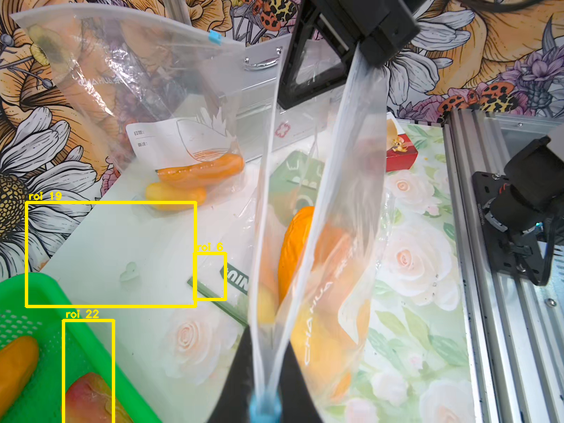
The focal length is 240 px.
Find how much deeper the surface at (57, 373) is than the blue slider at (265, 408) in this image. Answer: approx. 26.4 centimeters
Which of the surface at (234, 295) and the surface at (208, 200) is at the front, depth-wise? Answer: the surface at (234, 295)
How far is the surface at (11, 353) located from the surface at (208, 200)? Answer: approx. 34.8 centimeters
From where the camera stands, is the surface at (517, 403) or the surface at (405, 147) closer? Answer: the surface at (517, 403)
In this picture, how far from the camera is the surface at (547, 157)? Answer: approx. 33.3 centimeters
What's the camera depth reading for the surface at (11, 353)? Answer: approx. 30.3 centimeters
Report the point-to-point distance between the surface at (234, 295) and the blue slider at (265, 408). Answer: approx. 34.1 centimeters
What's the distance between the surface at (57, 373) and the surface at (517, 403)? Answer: approx. 61.4 centimeters
